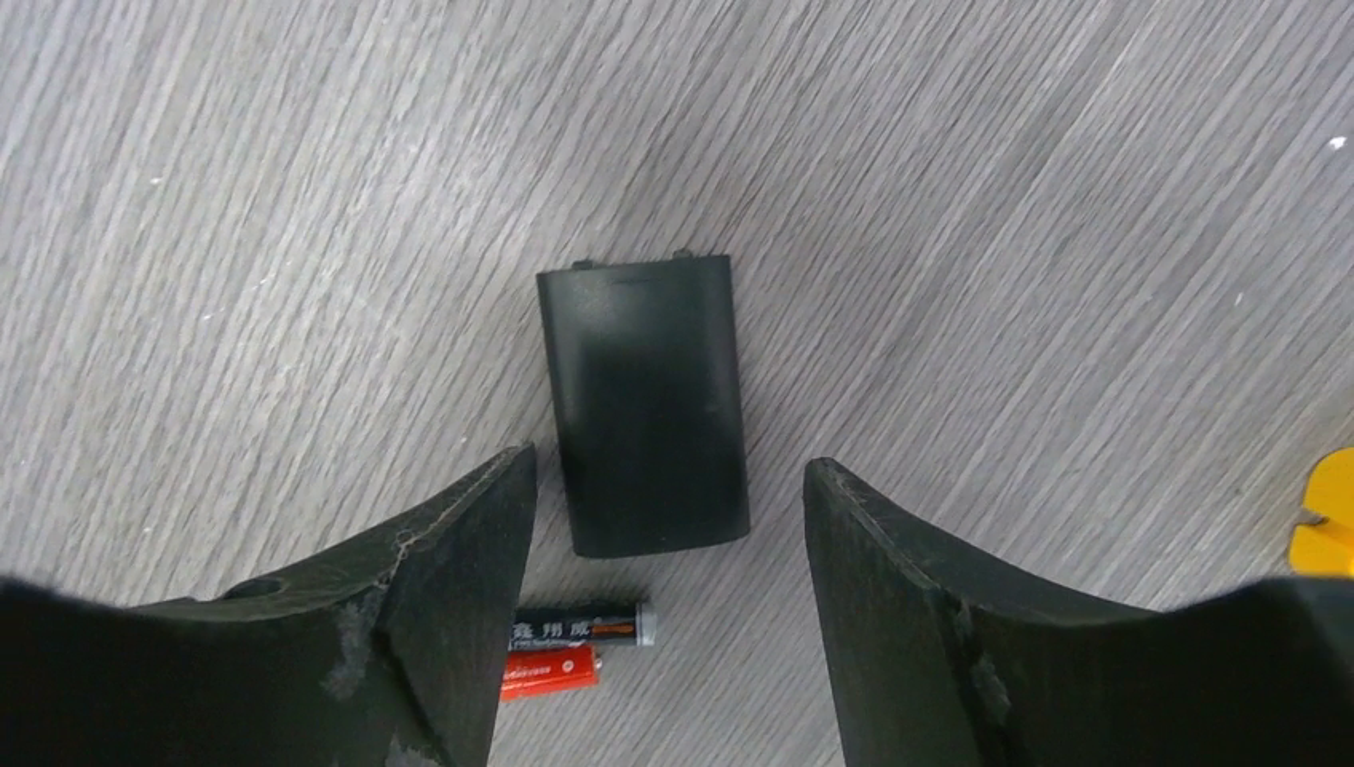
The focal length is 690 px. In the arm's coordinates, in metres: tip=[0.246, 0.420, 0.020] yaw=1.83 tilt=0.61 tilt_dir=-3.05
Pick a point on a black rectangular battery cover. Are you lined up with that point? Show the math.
Black rectangular battery cover: at (641, 352)
Going straight down, the gripper lands at: (666, 463)
Error right in the image ≈ -0.006 m
Error up in the image ≈ 0.025 m
Image right, in the arm's axes = (cos(yaw), sin(yaw)) = (cos(1.83), sin(1.83)) = (-0.256, 0.967)
Image up, in the arm's axes = (-sin(yaw), cos(yaw)) = (-0.967, -0.256)
Move = error right × image right + error up × image up = -0.006 × (-0.256, 0.967) + 0.025 × (-0.967, -0.256) = (-0.023, -0.012) m
New position = tip + move = (0.246, 0.420) + (-0.023, -0.012) = (0.223, 0.408) m
Distance to move = √((-0.023)² + (-0.012)²) = 0.026 m
Lined up (within 0.02 m)? 0.026 ≥ 0.02, so no
